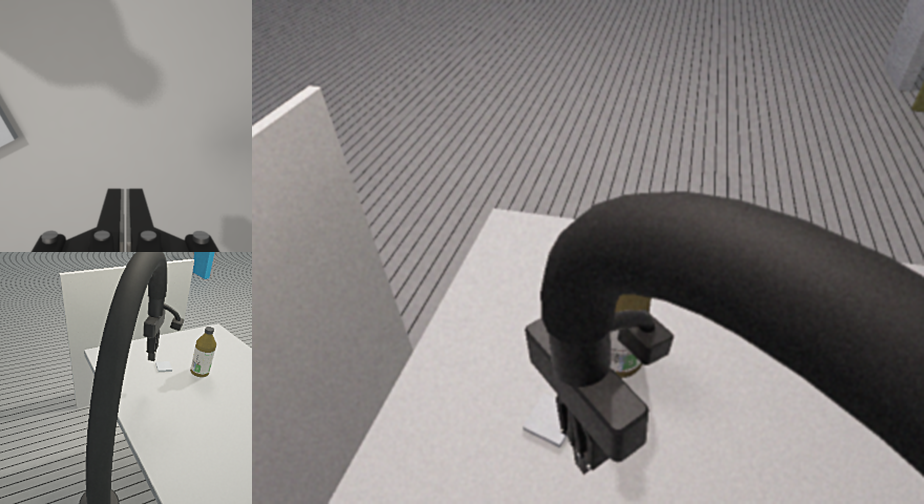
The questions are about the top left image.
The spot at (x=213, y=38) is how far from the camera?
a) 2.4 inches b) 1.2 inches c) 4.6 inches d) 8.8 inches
d
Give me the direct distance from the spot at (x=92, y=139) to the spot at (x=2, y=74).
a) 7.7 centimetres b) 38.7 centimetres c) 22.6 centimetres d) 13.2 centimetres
a
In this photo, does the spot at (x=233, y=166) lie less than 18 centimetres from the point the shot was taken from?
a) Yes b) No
b
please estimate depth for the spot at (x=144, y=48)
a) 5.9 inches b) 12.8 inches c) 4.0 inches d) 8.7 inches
d
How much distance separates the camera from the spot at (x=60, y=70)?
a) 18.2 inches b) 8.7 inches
b
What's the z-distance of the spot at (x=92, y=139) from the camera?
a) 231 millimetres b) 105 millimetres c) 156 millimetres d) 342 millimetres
a
